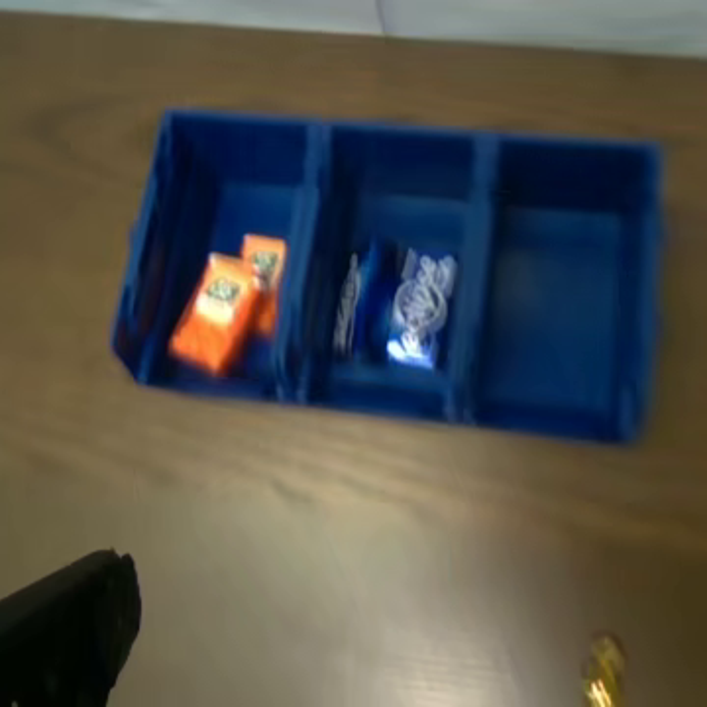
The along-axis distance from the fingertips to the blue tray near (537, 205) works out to 35.7 centimetres.
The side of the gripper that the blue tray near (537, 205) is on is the right.
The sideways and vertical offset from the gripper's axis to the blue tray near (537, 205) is 5.5 centimetres to the right and 3.9 centimetres down.
